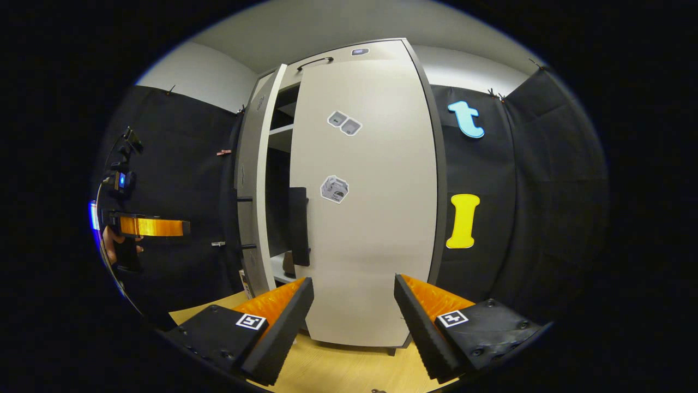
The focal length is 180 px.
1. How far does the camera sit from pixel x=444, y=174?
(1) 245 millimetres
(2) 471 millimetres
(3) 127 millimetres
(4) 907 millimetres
1
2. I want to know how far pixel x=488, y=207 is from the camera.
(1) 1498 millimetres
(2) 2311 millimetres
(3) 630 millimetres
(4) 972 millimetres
3
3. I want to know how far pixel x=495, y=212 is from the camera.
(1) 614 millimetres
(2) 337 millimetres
1
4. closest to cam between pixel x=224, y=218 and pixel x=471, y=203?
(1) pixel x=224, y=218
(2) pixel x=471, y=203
2
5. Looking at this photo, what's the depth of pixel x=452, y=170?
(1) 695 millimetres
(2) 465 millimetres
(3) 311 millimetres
1
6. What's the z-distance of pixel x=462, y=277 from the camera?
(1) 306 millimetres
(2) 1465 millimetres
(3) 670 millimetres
3
